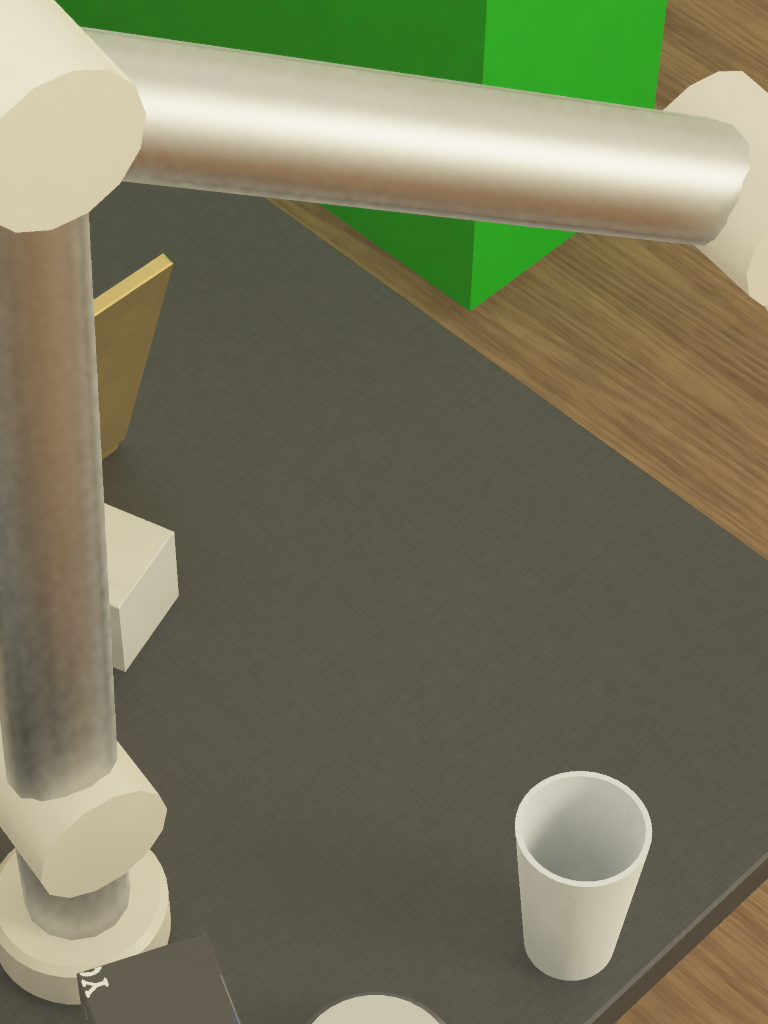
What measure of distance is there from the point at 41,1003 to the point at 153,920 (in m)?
0.07

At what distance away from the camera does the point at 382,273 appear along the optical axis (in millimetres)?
2592

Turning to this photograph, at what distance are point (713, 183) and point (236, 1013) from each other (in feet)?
1.36

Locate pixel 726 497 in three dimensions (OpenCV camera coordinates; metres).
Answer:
(0.302, -0.013, 2.423)

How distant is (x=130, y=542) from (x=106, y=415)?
0.09 meters

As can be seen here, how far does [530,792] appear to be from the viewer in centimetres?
134.5

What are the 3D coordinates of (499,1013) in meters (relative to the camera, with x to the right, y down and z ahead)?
(0.058, 0.253, 1.387)

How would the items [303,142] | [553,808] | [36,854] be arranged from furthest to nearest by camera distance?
[553,808] → [36,854] → [303,142]

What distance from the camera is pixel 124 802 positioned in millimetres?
1281

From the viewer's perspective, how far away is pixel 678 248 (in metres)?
2.62

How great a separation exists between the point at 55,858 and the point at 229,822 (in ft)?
0.64

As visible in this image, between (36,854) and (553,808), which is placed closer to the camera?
(36,854)

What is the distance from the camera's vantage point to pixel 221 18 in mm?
2585

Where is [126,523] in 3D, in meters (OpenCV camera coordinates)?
(-0.141, 0.006, 1.510)

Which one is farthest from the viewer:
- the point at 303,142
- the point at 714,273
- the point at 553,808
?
the point at 714,273

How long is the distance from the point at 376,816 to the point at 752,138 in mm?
477

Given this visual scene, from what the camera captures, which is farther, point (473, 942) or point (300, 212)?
point (300, 212)

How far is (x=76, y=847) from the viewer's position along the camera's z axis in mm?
1282

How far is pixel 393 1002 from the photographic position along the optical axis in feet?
4.43

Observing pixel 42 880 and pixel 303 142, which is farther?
pixel 42 880

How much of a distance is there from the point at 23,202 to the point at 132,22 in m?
1.78

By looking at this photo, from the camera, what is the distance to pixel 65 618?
1.18 meters

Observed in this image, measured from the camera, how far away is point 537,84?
241.0cm
